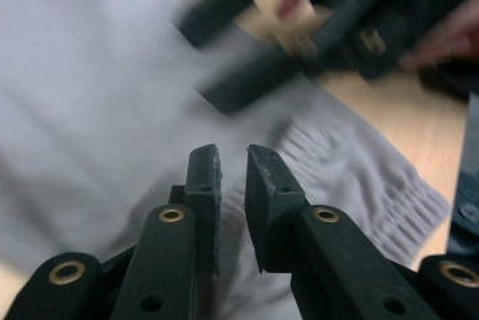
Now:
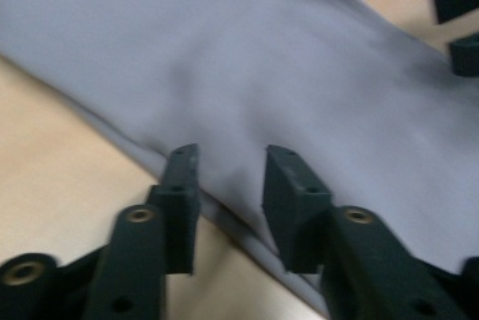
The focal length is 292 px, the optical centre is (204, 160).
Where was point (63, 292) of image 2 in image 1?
on the gripper
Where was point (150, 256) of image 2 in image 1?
on the gripper
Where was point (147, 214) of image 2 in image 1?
on the gripper
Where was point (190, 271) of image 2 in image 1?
on the gripper
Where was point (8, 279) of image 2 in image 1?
on the gripper
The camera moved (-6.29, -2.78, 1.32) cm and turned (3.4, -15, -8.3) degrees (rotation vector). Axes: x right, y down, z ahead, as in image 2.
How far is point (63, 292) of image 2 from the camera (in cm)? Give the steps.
Same point in image 1: it moves with the camera, so can't triangulate
Depth by eye ≈ 6.0 cm
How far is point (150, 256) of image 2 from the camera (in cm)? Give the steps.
Same point in image 1: it moves with the camera, so can't triangulate
Depth by eye ≈ 5.8 cm
